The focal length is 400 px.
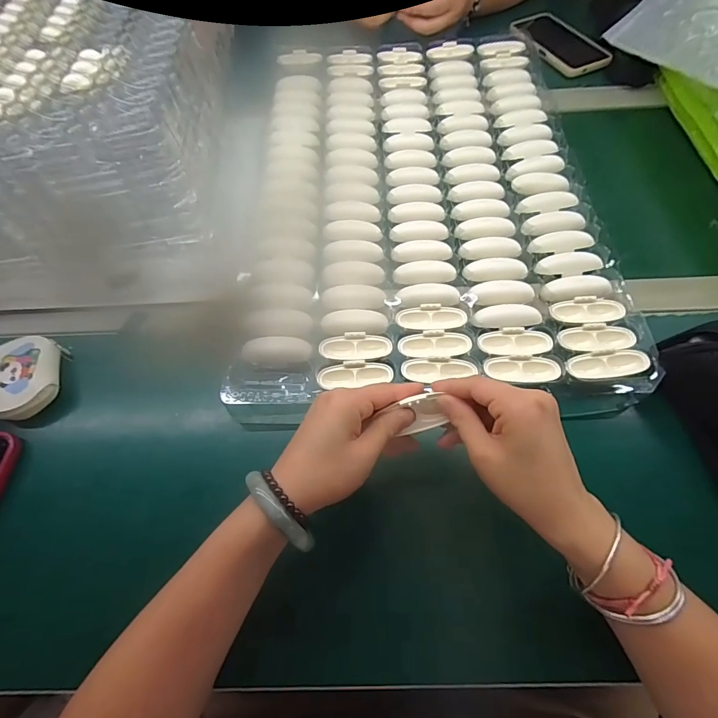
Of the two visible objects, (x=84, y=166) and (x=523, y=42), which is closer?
(x=84, y=166)

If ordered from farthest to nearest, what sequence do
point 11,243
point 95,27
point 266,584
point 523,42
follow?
point 523,42 → point 95,27 → point 11,243 → point 266,584

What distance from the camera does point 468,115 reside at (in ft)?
1.760

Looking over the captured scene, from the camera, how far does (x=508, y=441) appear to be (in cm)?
25.2

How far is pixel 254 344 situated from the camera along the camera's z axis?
1.220 feet

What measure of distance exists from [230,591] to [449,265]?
35.1 centimetres

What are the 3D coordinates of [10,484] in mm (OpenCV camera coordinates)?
(-306, 110, 354)

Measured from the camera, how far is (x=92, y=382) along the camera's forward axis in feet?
1.329

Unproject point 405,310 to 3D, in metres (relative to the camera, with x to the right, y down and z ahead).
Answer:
(0.047, -0.049, 0.405)

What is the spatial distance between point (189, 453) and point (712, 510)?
0.453 m

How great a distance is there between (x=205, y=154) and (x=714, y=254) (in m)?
0.619

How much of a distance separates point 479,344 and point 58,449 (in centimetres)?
40.2

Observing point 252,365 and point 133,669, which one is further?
point 252,365

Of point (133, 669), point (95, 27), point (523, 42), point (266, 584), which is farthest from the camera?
point (523, 42)

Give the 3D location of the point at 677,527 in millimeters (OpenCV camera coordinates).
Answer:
(278, 147, 352)

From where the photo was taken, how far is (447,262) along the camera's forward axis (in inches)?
16.95

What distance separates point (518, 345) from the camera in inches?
15.03

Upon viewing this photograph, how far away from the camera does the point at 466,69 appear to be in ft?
1.910

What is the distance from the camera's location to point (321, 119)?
541 millimetres

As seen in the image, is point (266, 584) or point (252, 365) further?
point (252, 365)

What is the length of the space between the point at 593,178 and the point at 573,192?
8.04 inches

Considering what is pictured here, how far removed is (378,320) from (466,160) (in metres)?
0.262

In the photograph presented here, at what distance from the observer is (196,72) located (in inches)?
16.03
